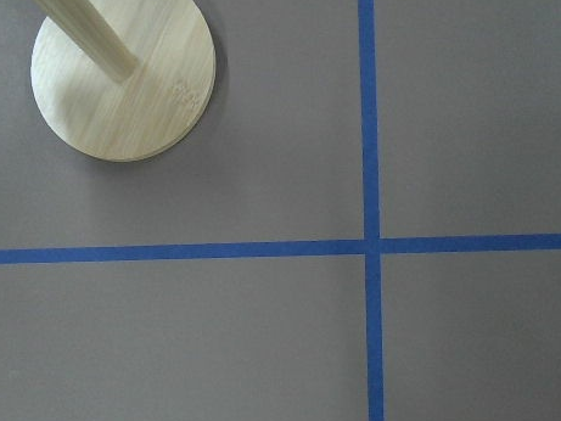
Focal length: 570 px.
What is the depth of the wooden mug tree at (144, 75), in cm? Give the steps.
Real size ≈ 12.6 cm
Endpoints: (32, 75), (214, 75)
Size in the image = 214 − 32 = 182 px
Distance = focal length × real size ÷ size in the image = 570 × 12.6 ÷ 182 = 39.5 cm
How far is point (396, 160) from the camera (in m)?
0.37
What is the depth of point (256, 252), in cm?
37.9
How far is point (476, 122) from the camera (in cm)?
35.9
